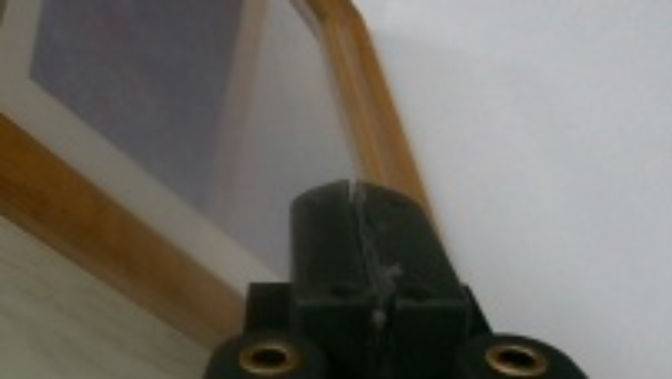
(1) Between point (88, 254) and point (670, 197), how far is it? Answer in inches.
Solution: 8.6 inches
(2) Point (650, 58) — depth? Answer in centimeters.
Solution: 30.3 centimeters
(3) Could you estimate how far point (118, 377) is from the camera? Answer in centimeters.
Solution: 11.2 centimeters
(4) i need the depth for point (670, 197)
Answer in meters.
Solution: 0.251 meters
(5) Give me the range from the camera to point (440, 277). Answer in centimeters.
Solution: 8.6 centimeters
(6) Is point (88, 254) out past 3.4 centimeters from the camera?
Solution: yep
